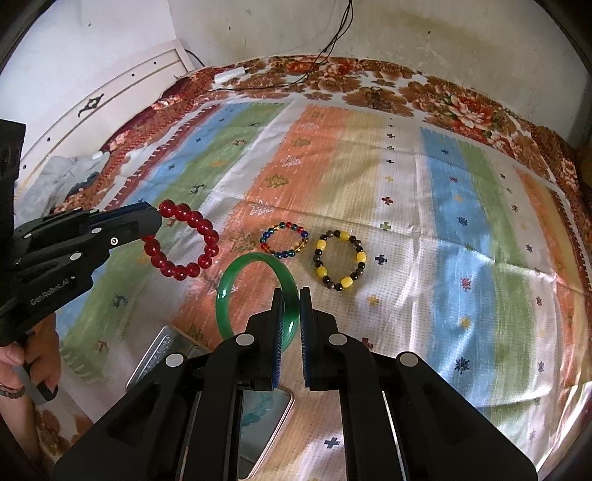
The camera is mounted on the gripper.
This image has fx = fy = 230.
Question: Can you tell how far point (368, 87) is from the camera?
Answer: 62.7 centimetres.

Question: What is the distance between the camera and point (292, 266)?
Answer: 29.8 centimetres.

Question: Can you tell how far point (374, 305) is from the camera?
Answer: 25.5 centimetres.

